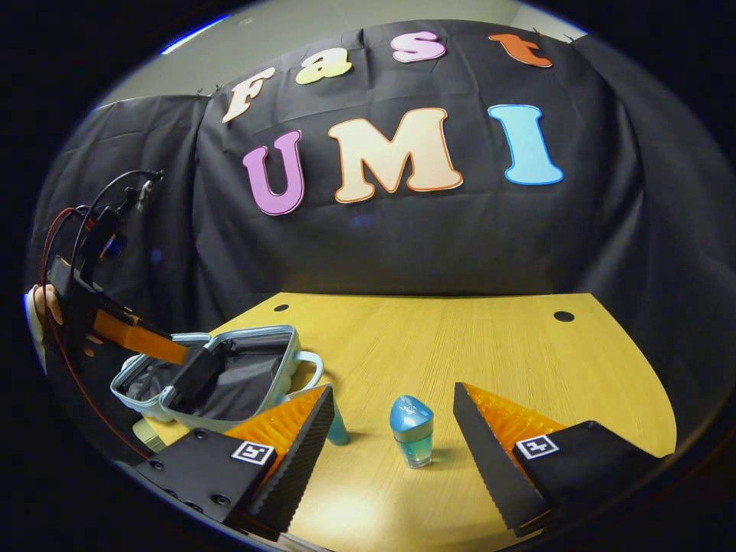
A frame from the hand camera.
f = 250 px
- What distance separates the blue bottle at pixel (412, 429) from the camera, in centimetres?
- About 16.1 centimetres.
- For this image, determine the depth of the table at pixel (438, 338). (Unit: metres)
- About 0.501 metres.
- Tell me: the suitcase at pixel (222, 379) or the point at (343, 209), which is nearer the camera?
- The suitcase at pixel (222, 379).
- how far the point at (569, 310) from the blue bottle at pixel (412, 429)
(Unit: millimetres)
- About 574 millimetres.
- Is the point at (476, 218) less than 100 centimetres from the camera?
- Yes.
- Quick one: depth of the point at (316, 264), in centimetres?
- About 84.1 centimetres.
